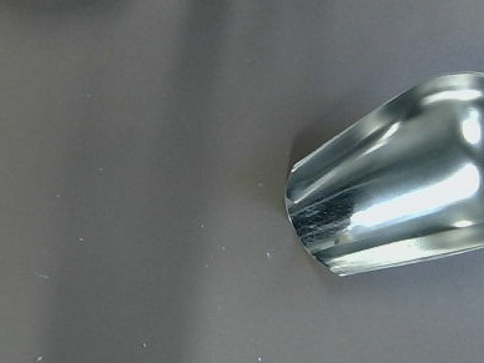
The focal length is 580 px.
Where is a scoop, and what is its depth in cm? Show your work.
Pixel: (422, 176)
Edges: (445, 75), (483, 246)
Size in pixels = sqrt((483 - 445)^2 + (246 - 75)^2) = 175 px
Actual size ≈ 10.3 cm
Distance = focal length * actual size / size in pixels = 580 * 10.3 / 175 = 34.1 cm
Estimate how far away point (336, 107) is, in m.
0.36
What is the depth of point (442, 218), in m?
0.34
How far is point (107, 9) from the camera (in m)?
0.37
